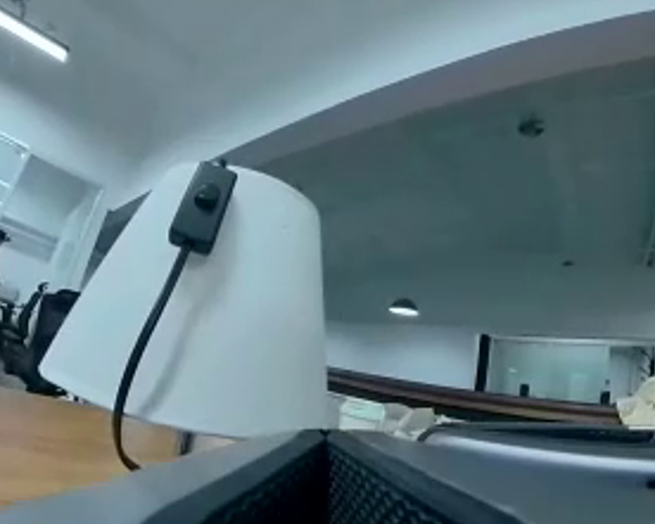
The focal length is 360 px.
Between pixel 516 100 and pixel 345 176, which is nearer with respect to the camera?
pixel 516 100

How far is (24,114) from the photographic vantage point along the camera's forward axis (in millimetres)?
3196

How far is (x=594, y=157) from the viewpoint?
2.787 meters

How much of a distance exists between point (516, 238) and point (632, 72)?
8.803ft

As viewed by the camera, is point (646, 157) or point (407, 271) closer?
point (646, 157)

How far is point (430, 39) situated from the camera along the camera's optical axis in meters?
1.378

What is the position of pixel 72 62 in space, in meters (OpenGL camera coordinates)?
(-2.968, 2.293, -3.322)

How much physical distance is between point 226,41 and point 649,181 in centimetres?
439.9

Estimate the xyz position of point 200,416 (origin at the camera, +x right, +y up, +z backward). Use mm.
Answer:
(-58, -71, -153)

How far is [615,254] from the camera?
163.31 inches

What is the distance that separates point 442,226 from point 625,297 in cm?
289.8

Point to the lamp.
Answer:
(207, 311)

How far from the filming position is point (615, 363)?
167.28 inches

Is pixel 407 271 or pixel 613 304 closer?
pixel 613 304

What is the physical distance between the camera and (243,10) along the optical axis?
8.775ft

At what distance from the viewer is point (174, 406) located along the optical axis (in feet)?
0.499

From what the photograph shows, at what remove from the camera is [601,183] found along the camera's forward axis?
3.056m

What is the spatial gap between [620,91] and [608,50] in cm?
174.9
